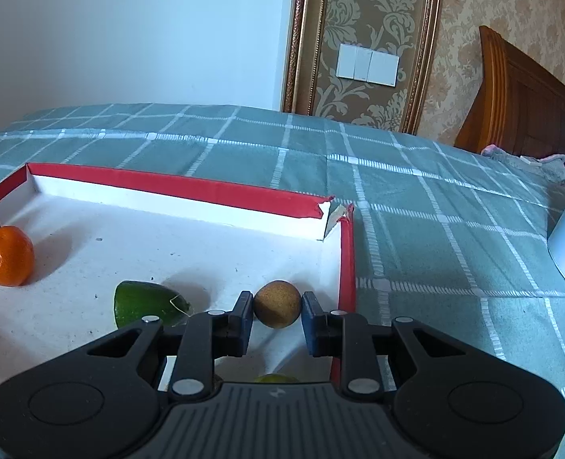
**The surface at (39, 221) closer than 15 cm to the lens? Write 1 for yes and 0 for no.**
0

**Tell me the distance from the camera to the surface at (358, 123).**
75 cm

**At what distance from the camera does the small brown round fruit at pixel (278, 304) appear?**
13 cm

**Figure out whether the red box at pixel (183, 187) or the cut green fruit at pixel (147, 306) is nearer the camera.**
The cut green fruit

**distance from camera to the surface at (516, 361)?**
15 cm

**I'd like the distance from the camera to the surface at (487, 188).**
37 cm

